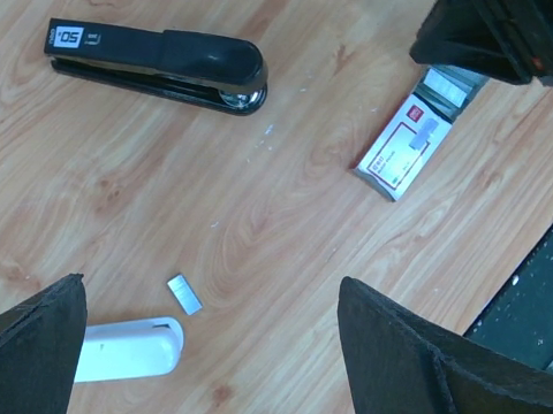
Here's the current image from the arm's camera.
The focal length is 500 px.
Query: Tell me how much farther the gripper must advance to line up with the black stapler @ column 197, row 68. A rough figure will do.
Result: 7 inches
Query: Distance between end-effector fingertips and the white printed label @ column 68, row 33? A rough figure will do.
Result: 9 inches
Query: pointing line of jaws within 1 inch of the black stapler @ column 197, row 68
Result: no
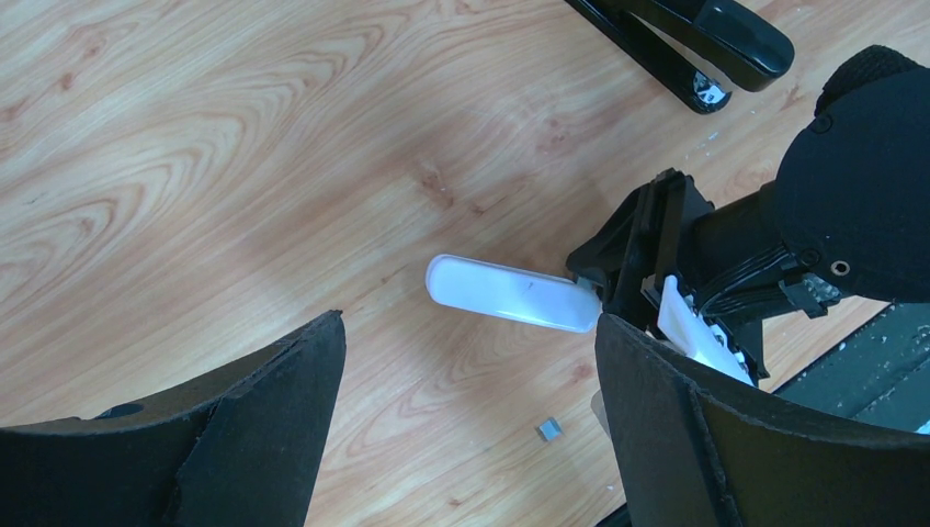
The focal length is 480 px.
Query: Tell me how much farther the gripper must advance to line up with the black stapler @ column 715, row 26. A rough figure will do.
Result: 8 inches
